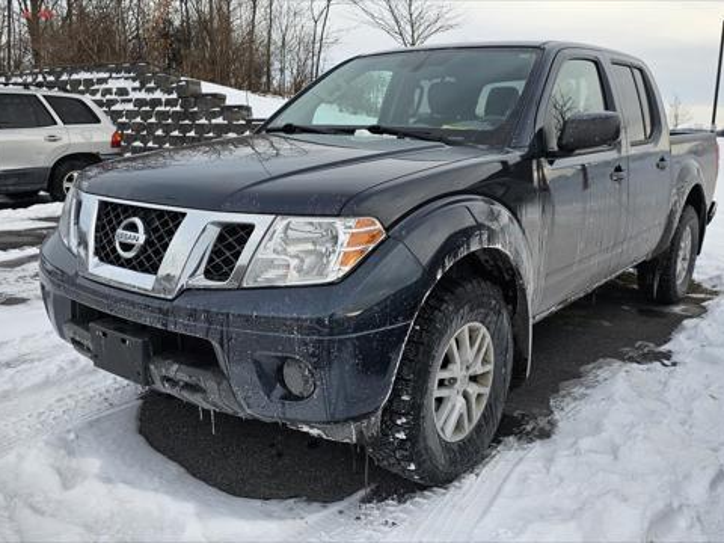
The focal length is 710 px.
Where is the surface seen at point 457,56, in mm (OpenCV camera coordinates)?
(488, -1093, 3563)

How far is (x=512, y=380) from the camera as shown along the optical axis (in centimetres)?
305

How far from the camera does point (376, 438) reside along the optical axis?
2.33 meters

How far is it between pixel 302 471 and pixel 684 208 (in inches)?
141

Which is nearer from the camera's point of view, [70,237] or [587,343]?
[70,237]

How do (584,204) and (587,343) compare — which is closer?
(584,204)

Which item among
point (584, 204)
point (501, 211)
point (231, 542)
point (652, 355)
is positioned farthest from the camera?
point (652, 355)

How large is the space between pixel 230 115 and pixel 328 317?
9.98 meters

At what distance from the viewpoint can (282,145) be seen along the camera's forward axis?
3.08 metres

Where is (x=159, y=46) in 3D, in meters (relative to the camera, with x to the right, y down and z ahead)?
(-5.21, -5.81, 18.53)

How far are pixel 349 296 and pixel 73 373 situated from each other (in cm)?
212

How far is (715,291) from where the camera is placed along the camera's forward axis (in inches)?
216

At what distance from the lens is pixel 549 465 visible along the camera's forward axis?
8.82 feet

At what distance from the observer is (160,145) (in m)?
12.4

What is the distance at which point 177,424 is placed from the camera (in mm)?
3087

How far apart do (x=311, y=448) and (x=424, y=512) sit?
633mm

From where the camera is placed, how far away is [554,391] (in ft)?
11.4

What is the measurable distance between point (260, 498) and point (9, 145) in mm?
8389

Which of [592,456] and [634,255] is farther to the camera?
[634,255]

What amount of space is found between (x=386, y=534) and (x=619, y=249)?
228cm

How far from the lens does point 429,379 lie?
232 cm

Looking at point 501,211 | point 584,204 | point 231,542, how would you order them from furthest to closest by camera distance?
point 584,204 > point 501,211 > point 231,542

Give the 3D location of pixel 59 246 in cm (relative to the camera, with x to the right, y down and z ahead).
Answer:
(-118, -10, 284)
